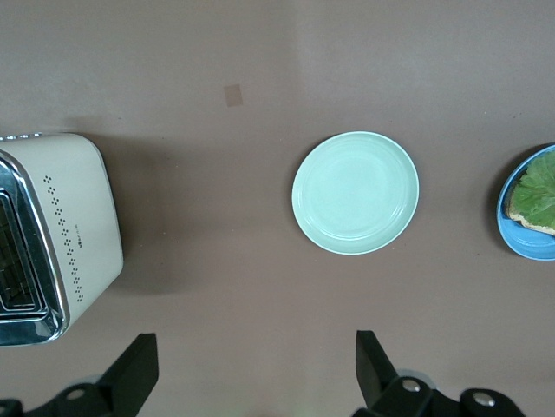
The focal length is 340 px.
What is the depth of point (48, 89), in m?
0.497
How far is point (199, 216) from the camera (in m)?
0.559
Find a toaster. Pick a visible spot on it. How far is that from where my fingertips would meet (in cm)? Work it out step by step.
Where the fingertips would meet: pixel (259, 339), depth ≈ 16.4 cm
Toaster: pixel (61, 242), depth ≈ 40.0 cm
Forward = object depth − fingertip depth = 40.0 − 16.4 = 23.6 cm
Right of the fingertips ≈ -25.2 cm
Down from the fingertips ≈ -2.6 cm
Distance = √(forward² + right² + down²) = √(23.6² + (-25.2)² + (-2.6)²) = 34.6 cm
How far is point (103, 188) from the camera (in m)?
0.503
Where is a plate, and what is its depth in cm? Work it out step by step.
Location: (355, 186)
Edges: (292, 192), (418, 192)
Size in pixels = 418 − 292 = 126 px
True size ≈ 20.0 cm
Distance = focal length × true size / size in pixels = 340 × 20.0 / 126 = 54.0 cm
